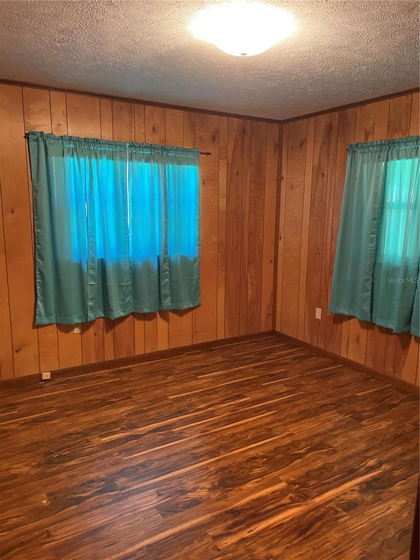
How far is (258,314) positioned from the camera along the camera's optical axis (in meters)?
4.79

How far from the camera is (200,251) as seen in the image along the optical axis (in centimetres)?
423

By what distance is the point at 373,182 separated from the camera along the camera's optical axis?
11.7 feet

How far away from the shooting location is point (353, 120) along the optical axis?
3.78 metres

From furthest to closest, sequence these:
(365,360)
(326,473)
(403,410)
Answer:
(365,360)
(403,410)
(326,473)

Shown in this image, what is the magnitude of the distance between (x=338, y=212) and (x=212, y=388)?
2.02 metres

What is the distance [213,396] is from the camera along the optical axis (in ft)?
11.0

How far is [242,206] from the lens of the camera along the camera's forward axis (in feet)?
14.6

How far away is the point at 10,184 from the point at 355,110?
299cm

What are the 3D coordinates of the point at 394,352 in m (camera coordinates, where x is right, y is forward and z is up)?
(1.58, 3.59, -0.62)

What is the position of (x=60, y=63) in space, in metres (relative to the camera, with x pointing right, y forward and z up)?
(-0.99, 2.77, 1.42)

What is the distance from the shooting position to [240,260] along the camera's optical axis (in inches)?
179

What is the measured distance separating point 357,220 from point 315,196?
2.15ft

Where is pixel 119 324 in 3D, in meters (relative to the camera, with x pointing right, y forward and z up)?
(-0.85, 3.93, -0.42)

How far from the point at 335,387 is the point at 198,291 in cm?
160

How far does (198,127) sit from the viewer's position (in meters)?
4.05

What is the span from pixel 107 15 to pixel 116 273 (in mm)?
2128

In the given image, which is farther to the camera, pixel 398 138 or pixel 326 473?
pixel 398 138

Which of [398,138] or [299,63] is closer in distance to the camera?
[299,63]

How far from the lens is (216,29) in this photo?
2170 mm

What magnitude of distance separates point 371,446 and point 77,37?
3.00m

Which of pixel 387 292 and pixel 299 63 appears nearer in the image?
pixel 299 63

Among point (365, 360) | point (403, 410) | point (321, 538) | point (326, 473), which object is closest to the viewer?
point (321, 538)
